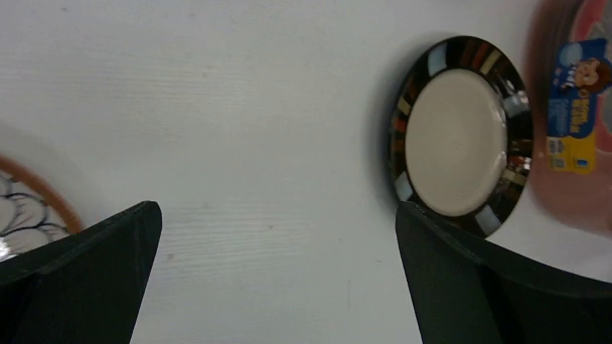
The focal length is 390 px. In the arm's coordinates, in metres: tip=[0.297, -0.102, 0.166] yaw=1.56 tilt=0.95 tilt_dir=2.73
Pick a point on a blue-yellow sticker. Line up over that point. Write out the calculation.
Blue-yellow sticker: at (579, 105)
Spot straight below the gripper: (181, 180)
Gap right in the picture ≈ 0.395 m
Gap up in the picture ≈ 0.066 m
Picture right, in the arm's axes = (cos(yaw), sin(yaw)) = (cos(1.56), sin(1.56)) = (0.011, 1.000)
Picture up, in the arm's axes = (-sin(yaw), cos(yaw)) = (-1.000, 0.011)
Move = gap right × picture right + gap up × picture up = 0.395 × (0.011, 1.000) + 0.066 × (-1.000, 0.011) = (-0.062, 0.396) m
New position = tip + move = (0.297, -0.102) + (-0.062, 0.396) = (0.235, 0.294) m
Distance to move = √((-0.062)² + 0.396²) = 0.401 m
Lined up before moving (within 0.02 m)? 0.401 ≥ 0.02, so no
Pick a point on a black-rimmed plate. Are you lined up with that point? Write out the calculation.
Black-rimmed plate: at (461, 146)
Spot straight below the gripper: (181, 180)
Gap right in the picture ≈ 0.305 m
Gap up in the picture ≈ 0.024 m
Picture right, in the arm's axes = (cos(yaw), sin(yaw)) = (cos(1.56), sin(1.56)) = (0.011, 1.000)
Picture up, in the arm's axes = (-sin(yaw), cos(yaw)) = (-1.000, 0.011)
Move = gap right × picture right + gap up × picture up = 0.305 × (0.011, 1.000) + 0.024 × (-1.000, 0.011) = (-0.021, 0.305) m
New position = tip + move = (0.297, -0.102) + (-0.021, 0.305) = (0.276, 0.203) m
Distance to move = √((-0.021)² + 0.305²) = 0.306 m
Lined up (within 0.02 m)? 0.306 ≥ 0.02, so no
